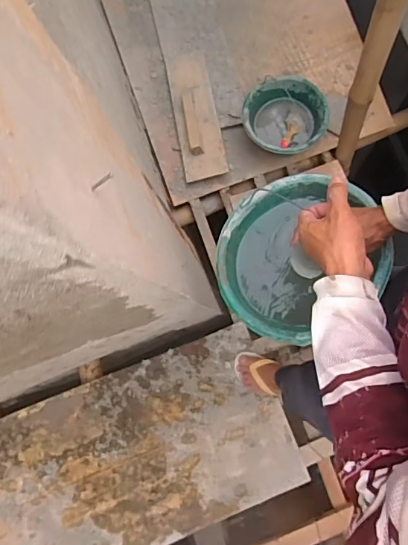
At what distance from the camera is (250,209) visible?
732 millimetres

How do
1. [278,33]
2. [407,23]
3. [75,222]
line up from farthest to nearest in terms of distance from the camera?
1. [278,33]
2. [407,23]
3. [75,222]

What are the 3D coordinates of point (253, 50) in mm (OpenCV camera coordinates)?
(182, -817, 1576)

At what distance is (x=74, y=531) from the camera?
1.334m

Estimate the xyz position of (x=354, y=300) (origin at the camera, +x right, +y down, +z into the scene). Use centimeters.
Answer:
(15.0, 2.7, 44.1)

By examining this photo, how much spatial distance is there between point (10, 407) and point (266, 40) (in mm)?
1497

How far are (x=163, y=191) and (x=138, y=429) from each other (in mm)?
741

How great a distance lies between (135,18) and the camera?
5.406 feet

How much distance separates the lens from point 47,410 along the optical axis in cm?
139.9

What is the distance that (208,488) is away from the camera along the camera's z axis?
1.320 metres

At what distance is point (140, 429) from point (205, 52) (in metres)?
1.281

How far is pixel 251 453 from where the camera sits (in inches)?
52.18

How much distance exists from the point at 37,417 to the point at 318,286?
117.8cm

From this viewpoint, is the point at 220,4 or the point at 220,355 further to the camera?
the point at 220,4

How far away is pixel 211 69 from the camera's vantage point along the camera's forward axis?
1.546m

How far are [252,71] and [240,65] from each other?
53 millimetres

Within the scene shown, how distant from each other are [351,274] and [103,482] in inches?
45.43

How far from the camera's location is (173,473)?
1340 millimetres

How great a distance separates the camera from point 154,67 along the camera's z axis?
1.615 m

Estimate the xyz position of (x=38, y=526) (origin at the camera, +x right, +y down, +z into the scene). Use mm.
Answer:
(-455, 699, 1341)

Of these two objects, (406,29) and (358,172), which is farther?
(358,172)

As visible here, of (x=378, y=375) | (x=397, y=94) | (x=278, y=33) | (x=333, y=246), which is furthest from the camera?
(x=397, y=94)
